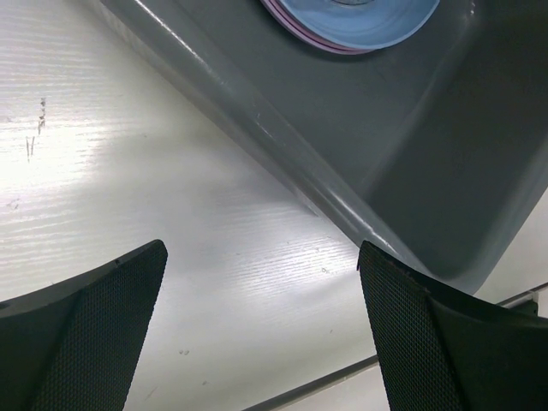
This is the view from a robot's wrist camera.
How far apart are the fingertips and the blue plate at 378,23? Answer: about 252 millimetres
